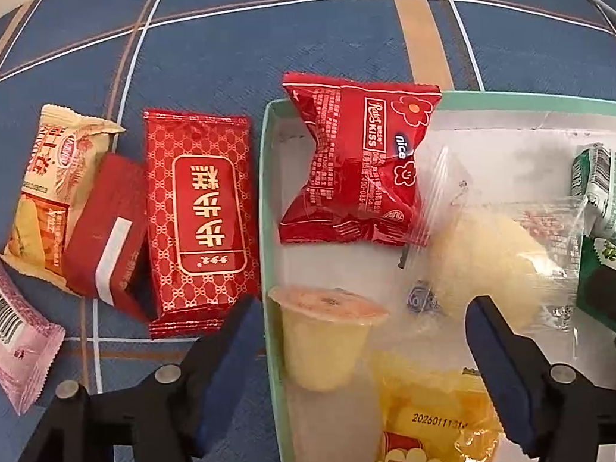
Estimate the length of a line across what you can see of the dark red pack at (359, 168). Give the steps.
Physical size ≈ 7.3 cm
Edges: (358, 240), (362, 83)
Apparent size = sqrt((362 - 358)^2 + (240 - 83)^2) = 157 px
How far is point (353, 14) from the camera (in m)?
0.236
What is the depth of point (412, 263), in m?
0.164
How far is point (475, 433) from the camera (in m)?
0.102
